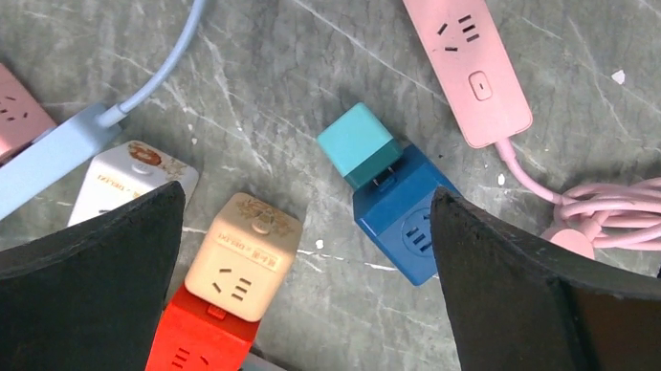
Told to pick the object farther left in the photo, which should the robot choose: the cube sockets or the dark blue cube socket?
the cube sockets
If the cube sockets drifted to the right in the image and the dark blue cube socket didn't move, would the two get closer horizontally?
yes
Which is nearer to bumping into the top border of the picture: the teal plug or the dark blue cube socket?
the teal plug
